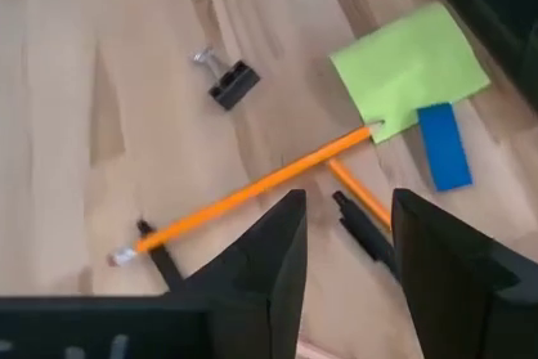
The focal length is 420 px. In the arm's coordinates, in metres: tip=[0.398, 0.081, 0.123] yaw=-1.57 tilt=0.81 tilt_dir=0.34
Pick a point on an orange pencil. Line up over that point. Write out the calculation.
Orange pencil: at (357, 137)
Going straight down, the gripper lands at: (418, 257)
Offset right in the image ≈ -0.028 m
Offset up in the image ≈ 0.068 m
Image right, in the arm's axes = (cos(yaw), sin(yaw)) = (cos(-1.57), sin(-1.57)) = (0.001, -1.000)
Image up, in the arm's axes = (-sin(yaw), cos(yaw)) = (1.000, 0.001)
Move = offset right × image right + offset up × image up = -0.028 × (0.001, -1.000) + 0.068 × (1.000, 0.001) = (0.068, 0.028) m
Target = tip + move = (0.398, 0.081) + (0.068, 0.028) = (0.466, 0.109) m
Distance to move = √(0.068² + 0.028²) = 0.074 m
Lined up before the move (within 0.02 m)? 0.074 ≥ 0.02, so no
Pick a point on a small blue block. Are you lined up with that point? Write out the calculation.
Small blue block: at (438, 120)
Going straight down, the gripper lands at: (418, 257)
Offset right in the image ≈ 0.018 m
Offset up in the image ≈ 0.074 m
Image right, in the arm's axes = (cos(yaw), sin(yaw)) = (cos(-1.57), sin(-1.57)) = (0.001, -1.000)
Image up, in the arm's axes = (-sin(yaw), cos(yaw)) = (1.000, 0.001)
Move = offset right × image right + offset up × image up = 0.018 × (0.001, -1.000) + 0.074 × (1.000, 0.001) = (0.074, -0.018) m
Target = tip + move = (0.398, 0.081) + (0.074, -0.018) = (0.472, 0.063) m
Distance to move = √(0.074² + (-0.018)²) = 0.076 m
Lined up (within 0.02 m)? 0.076 ≥ 0.02, so no
